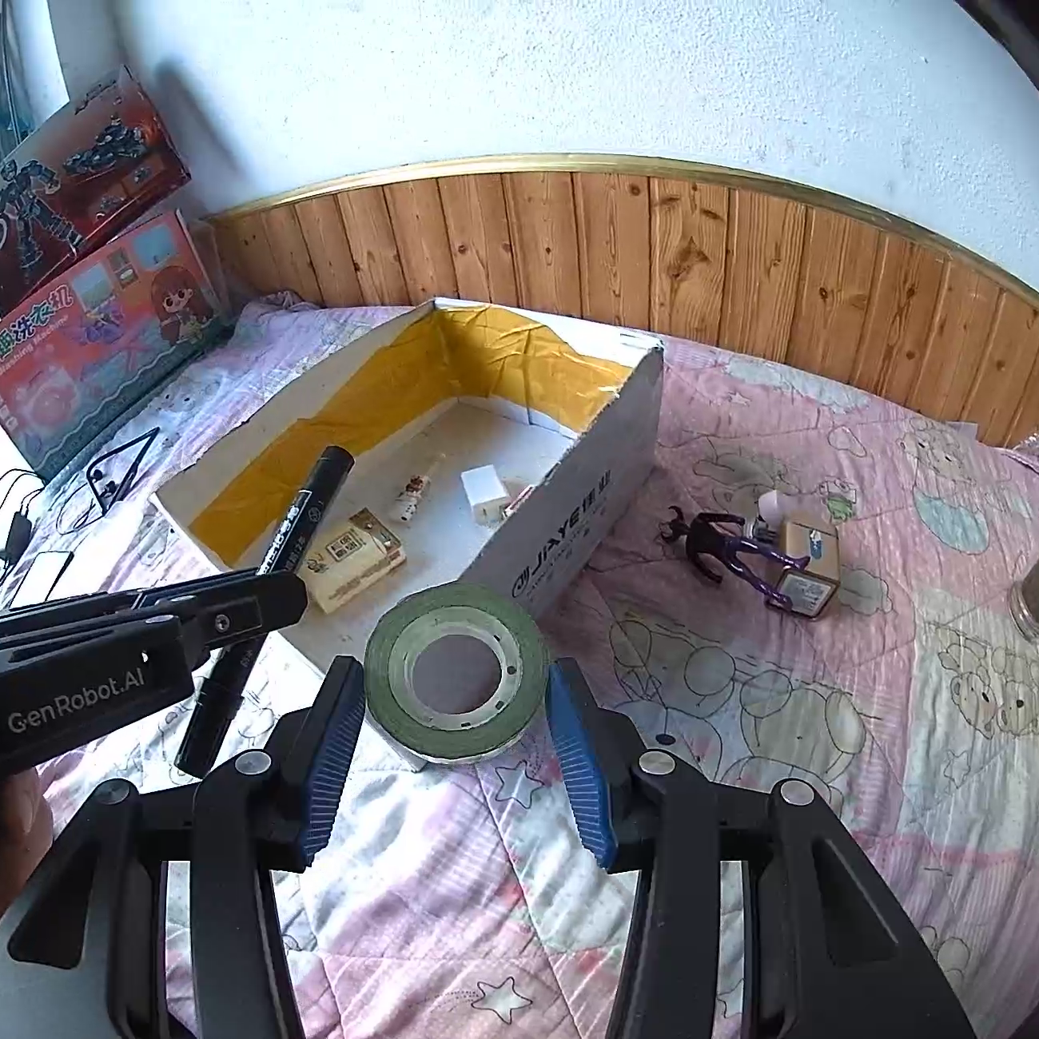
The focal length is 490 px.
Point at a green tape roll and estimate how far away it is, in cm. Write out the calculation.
Pixel: (455, 607)
Endpoints: (406, 748), (502, 597)
Span in the image = sqrt((502 - 406)^2 + (748 - 597)^2) = 179 px
Physical span: about 4.6 cm
Depth = focal length * physical span / span in the image = 490 * 4.6 / 179 = 12.6 cm
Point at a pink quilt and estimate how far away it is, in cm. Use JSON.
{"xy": [455, 907], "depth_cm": 20.5}
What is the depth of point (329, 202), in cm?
60.3
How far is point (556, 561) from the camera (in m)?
0.28
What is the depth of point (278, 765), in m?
0.08
